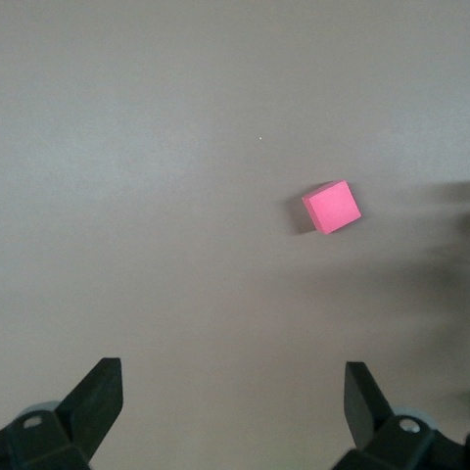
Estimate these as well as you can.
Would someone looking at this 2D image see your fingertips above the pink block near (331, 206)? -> no
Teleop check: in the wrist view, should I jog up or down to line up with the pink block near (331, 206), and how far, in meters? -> up: 0.076
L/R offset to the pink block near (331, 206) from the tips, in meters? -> right: 0.116
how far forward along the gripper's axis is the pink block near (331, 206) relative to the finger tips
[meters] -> 0.392
